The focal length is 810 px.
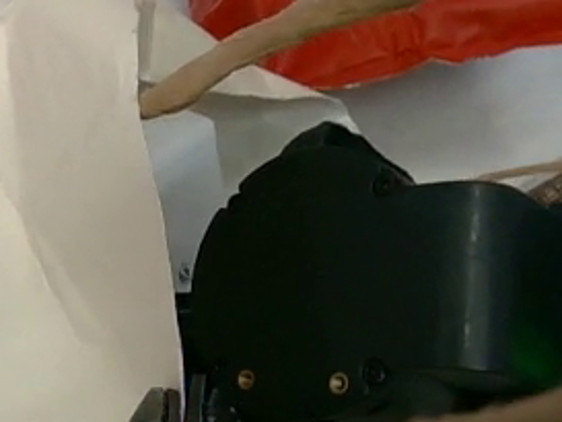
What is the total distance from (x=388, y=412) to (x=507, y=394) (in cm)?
2.2

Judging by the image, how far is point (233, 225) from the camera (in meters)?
0.172

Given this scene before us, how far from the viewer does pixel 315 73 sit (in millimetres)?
344

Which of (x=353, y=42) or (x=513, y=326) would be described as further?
(x=353, y=42)

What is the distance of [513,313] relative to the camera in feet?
0.474

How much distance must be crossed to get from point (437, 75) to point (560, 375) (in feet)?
0.949

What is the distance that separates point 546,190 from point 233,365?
27.1 cm

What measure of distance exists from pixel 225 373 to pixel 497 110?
307mm

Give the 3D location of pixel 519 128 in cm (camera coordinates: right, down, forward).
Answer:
(12.3, -4.1, 43.1)

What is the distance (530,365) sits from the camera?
0.150 metres

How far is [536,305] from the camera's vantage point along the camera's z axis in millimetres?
155

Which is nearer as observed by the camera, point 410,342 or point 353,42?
point 410,342

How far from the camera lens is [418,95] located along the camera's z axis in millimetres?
432

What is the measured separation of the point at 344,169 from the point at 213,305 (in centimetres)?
4.0

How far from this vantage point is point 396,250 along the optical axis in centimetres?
14.8

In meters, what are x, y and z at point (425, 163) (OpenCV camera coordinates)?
(0.073, -0.023, 0.423)

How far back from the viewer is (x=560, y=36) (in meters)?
0.350

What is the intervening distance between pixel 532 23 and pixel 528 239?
21.9 cm

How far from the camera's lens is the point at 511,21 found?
348 mm

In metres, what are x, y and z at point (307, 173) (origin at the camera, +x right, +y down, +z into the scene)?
(0.005, -0.007, 0.164)
